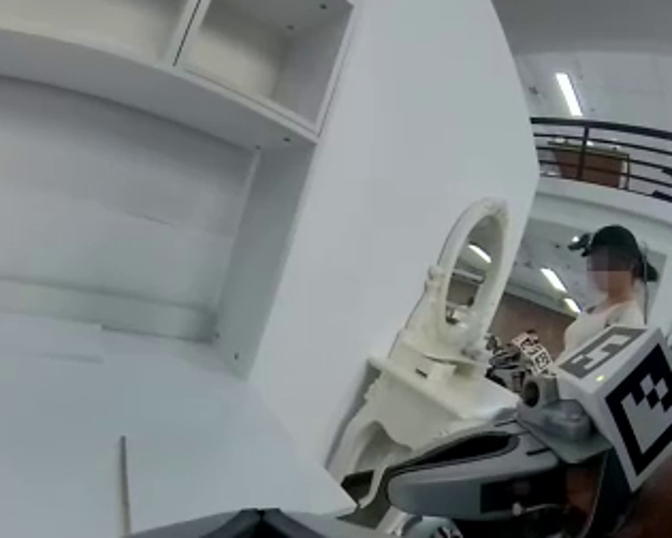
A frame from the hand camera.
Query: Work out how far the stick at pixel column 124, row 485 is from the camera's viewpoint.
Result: 9.3 inches or so.
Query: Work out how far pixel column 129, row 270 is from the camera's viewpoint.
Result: 25.8 inches or so.
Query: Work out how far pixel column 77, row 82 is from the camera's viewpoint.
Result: 19.0 inches or so.
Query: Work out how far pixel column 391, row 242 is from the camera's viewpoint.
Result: 48.1 inches or so.
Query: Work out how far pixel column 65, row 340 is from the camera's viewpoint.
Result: 18.3 inches or so.
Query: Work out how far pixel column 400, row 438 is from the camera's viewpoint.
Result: 44.2 inches or so.
